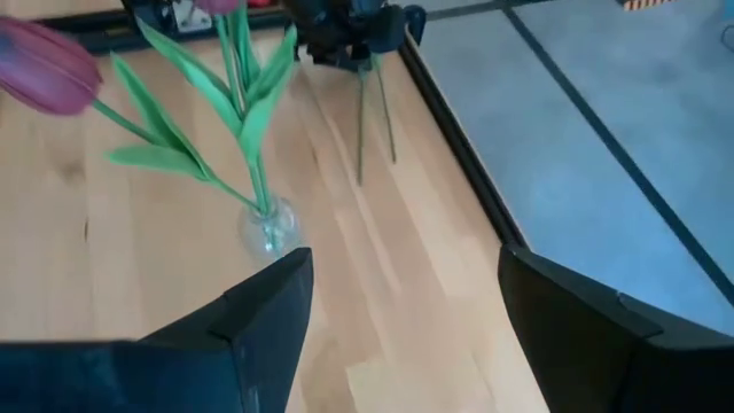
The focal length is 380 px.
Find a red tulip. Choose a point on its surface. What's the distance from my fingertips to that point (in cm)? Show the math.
Where the fingertips would meet: pixel (402, 268), depth ~ 10.9 cm
Red tulip: pixel (49, 73), depth ~ 15.4 cm
Ahead = object depth - fingertip depth = 15.4 - 10.9 = 4.5 cm
Right of the fingertips ~ -14.1 cm
Down from the fingertips ~ -7.2 cm
Distance = sqrt(ahead**2 + right**2 + down**2) = sqrt(4.5**2 + (-14.1)**2 + (-7.2)**2) = 16.5 cm
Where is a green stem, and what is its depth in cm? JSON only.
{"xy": [235, 96], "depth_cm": 25.7}
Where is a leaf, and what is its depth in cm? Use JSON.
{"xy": [200, 76], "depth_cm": 24.1}
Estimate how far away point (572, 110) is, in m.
1.74
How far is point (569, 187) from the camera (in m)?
1.55
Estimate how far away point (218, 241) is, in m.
0.45
